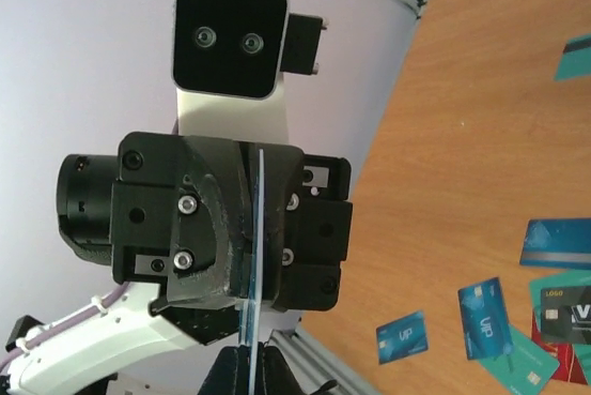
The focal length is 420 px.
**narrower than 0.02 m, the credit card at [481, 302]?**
No.

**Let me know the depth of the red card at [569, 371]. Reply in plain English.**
The depth of the red card at [569, 371] is 37.7 cm.

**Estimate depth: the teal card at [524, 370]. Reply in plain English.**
The teal card at [524, 370] lies at roughly 41.0 cm from the camera.

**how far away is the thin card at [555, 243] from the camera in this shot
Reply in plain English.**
The distance from the camera to the thin card at [555, 243] is 42.5 cm.

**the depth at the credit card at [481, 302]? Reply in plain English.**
The credit card at [481, 302] appears at a camera distance of 47.7 cm.

